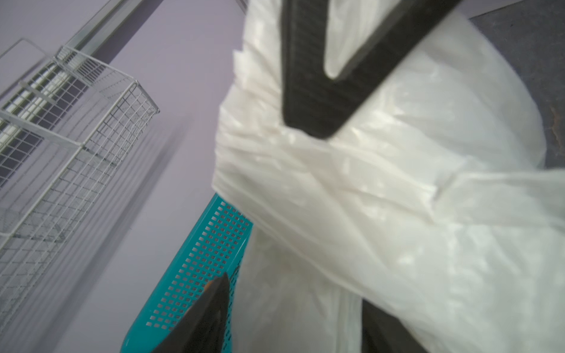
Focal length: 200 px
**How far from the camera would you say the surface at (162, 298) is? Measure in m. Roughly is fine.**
0.38 metres.

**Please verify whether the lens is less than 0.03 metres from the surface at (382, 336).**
No.

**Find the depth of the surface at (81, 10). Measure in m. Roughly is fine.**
0.36 metres.

